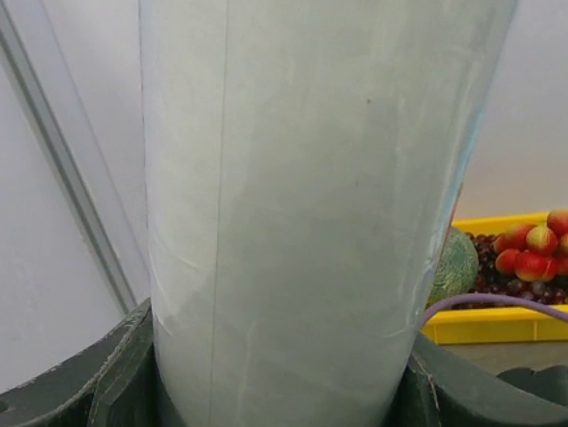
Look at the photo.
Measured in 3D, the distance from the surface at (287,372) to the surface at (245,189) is 3.2 centimeters.
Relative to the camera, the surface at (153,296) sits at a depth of 9.6 centimeters.
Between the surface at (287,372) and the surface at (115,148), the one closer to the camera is the surface at (287,372).
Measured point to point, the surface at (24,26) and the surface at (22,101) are 9.7 centimeters apart.
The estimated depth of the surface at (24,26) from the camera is 69.3 centimeters.
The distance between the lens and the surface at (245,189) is 7.1 centimeters.
